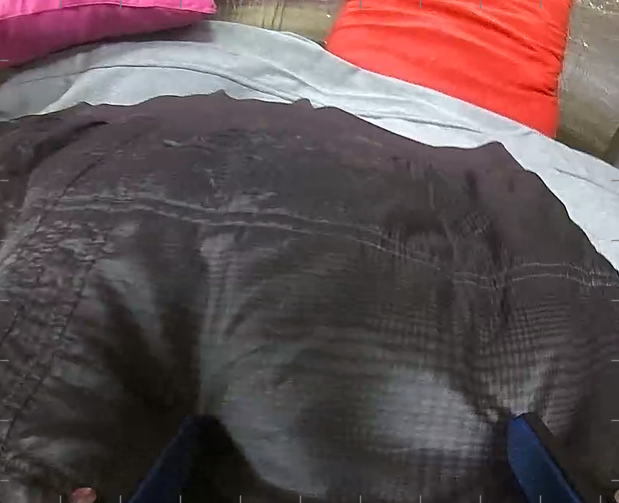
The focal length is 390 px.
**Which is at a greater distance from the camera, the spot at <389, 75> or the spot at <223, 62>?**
The spot at <389, 75>

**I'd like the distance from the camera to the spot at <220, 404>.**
112 millimeters

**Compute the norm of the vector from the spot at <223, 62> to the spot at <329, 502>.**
434 millimeters

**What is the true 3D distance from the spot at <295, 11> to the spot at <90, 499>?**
850 millimeters

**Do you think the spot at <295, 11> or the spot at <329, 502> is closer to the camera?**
The spot at <329, 502>

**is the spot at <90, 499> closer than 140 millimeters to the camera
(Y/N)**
Y

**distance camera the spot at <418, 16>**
484 millimeters

